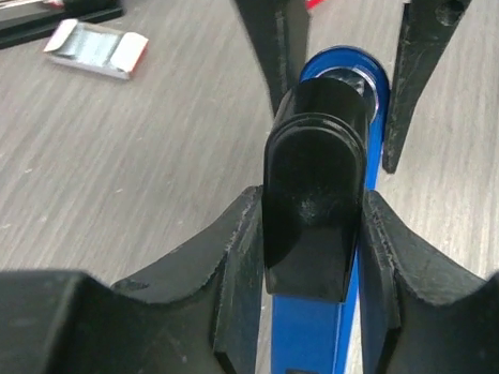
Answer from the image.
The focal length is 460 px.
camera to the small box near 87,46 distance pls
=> 38.7 centimetres from the camera.
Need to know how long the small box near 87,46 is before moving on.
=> It's about 7.7 centimetres long.
